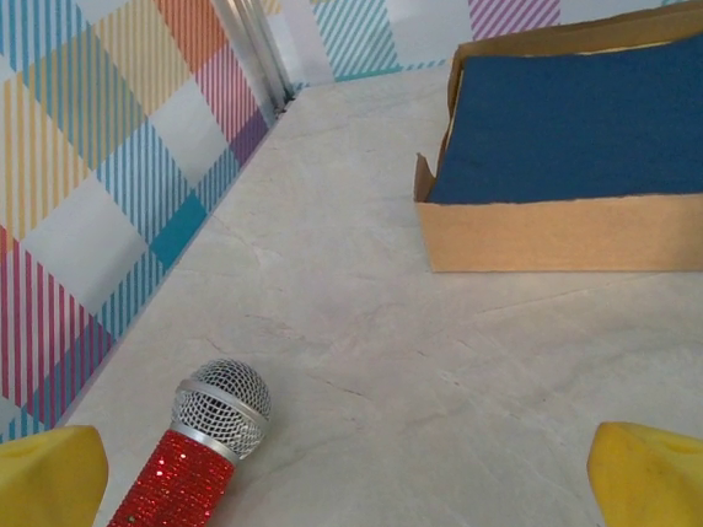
> What is the distance between the camera and point <563, 523>? No need to be exact.
About 19 cm
> Give the 3D distance separating point <432, 321> and point <699, 177>. No need to be exact.
About 16 cm
> How far is point <563, 523> from point <702, 14>? No need to be exact.
About 35 cm
